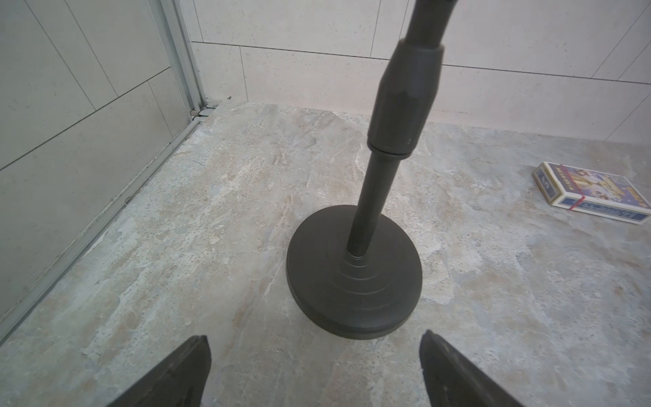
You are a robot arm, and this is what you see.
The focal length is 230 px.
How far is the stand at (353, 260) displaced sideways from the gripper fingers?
Right 1.1 in

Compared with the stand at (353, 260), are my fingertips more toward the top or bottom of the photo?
Bottom

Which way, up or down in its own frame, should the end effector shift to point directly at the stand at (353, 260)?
Down

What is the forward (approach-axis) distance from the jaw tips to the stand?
3.2 in

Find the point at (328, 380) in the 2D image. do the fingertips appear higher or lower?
Higher

